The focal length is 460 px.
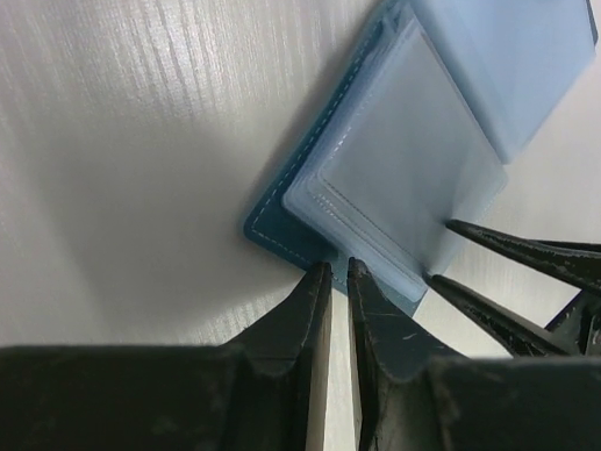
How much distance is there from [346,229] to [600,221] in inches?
10.56

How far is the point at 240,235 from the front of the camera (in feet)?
0.430

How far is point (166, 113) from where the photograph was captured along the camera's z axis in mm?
107

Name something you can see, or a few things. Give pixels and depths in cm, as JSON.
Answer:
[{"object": "card holder", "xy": [422, 143], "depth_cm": 15.5}]

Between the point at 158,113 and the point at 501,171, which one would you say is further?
the point at 501,171

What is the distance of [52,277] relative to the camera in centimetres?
10.5

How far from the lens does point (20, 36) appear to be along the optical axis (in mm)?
87

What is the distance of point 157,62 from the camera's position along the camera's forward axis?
102mm

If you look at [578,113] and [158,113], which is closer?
[158,113]

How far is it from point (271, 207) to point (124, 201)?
0.127 feet

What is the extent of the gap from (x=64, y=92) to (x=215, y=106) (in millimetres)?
33

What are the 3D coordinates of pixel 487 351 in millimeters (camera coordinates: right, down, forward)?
(112, 76, 265)

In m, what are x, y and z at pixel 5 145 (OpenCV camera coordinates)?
(-0.057, -0.016, 0.091)

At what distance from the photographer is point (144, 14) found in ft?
0.320

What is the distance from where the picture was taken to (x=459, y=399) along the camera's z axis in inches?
1.24

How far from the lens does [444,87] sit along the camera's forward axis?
152 mm

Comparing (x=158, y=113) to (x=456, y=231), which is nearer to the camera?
(x=158, y=113)
